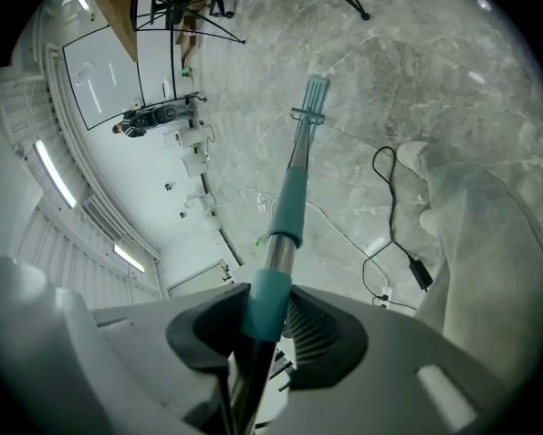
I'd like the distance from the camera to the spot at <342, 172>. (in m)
0.586 metres
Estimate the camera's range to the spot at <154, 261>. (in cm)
379.1 centimetres
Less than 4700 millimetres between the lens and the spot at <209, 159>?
Yes
